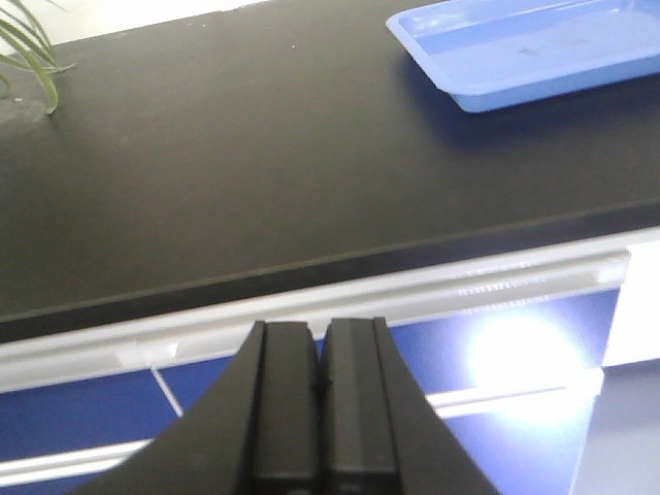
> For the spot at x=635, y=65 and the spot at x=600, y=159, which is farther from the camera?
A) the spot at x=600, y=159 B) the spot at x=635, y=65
B)
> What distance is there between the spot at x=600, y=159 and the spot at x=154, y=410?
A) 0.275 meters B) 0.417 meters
B)
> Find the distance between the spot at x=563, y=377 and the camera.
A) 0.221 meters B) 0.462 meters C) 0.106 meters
B)
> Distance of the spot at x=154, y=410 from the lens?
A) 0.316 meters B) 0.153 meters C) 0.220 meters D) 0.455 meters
D)
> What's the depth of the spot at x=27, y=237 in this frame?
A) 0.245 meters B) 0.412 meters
B)
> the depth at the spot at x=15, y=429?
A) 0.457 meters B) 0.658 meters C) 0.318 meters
A)
